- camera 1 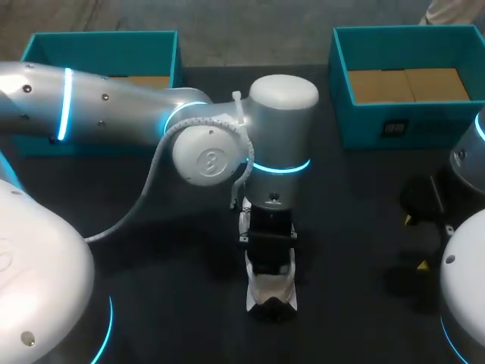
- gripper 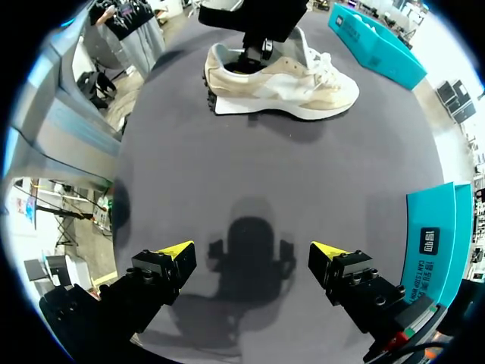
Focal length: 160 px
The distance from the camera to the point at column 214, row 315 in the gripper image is 202 millimeters.
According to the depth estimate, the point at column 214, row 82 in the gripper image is 201 millimeters from the camera.
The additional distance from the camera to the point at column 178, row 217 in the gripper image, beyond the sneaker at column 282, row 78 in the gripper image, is 48 millimeters.
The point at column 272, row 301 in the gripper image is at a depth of 208 millimeters.
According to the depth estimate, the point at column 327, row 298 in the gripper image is 206 millimeters from the camera.
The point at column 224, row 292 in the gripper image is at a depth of 212 millimeters.
